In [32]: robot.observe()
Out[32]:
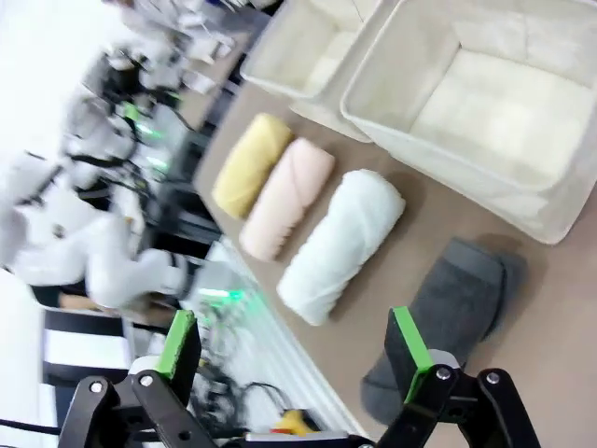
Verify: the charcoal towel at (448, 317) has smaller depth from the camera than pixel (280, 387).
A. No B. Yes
B
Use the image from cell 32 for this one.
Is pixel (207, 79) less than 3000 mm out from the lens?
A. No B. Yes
B
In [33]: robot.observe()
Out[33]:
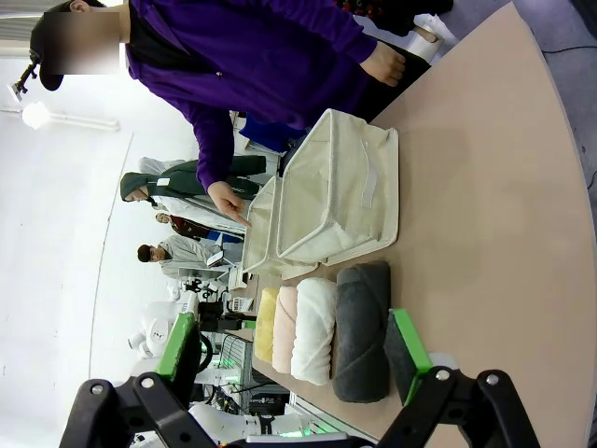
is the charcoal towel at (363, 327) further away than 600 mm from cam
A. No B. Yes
A
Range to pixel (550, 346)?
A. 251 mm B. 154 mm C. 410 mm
A
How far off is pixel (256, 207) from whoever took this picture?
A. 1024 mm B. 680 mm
A
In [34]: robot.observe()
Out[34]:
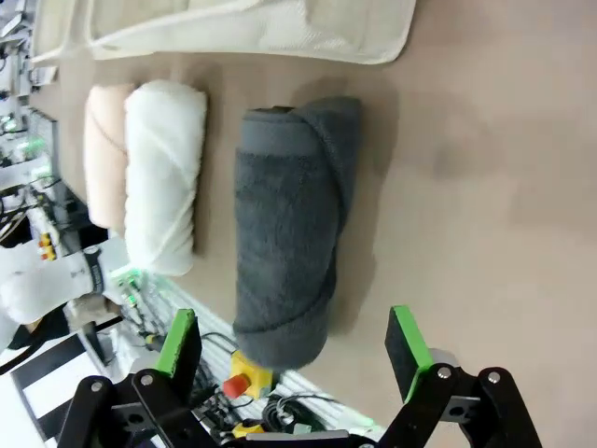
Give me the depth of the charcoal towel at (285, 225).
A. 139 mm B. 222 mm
B
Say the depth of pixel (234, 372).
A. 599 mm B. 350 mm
A
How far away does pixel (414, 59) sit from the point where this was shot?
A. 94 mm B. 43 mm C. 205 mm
C
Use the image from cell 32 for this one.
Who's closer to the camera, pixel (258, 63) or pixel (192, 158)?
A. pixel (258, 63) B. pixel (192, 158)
A
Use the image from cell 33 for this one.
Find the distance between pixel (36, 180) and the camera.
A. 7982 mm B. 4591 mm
B
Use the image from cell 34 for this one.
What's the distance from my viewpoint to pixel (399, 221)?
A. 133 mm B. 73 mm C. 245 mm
C
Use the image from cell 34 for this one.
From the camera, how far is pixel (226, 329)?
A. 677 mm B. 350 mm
A
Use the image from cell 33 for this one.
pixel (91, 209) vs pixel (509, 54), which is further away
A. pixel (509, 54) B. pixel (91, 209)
B
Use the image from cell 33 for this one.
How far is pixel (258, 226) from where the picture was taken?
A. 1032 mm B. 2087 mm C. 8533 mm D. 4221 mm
A
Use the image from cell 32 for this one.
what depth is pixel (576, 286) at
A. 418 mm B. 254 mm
B
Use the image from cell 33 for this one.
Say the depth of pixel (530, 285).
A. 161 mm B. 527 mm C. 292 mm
C
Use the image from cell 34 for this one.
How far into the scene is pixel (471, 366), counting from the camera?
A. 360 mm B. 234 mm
B
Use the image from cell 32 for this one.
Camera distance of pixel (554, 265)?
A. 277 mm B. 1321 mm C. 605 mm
A
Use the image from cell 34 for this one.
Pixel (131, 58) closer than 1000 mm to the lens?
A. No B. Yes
B
